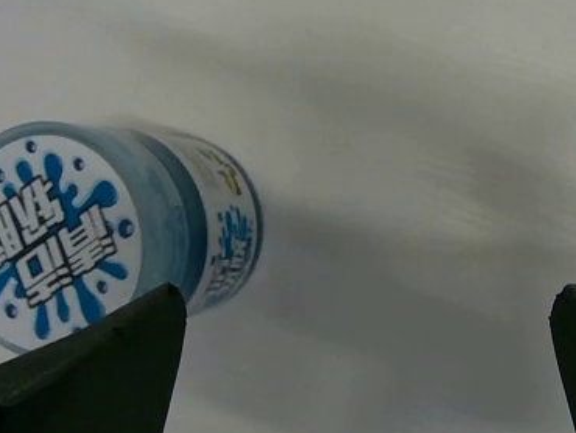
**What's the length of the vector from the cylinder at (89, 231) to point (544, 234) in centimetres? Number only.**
13.4

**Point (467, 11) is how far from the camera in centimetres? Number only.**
19.3

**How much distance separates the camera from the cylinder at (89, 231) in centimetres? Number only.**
16.7

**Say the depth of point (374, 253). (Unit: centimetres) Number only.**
20.8

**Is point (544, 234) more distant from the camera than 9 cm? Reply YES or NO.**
YES

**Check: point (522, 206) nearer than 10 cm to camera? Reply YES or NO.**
NO

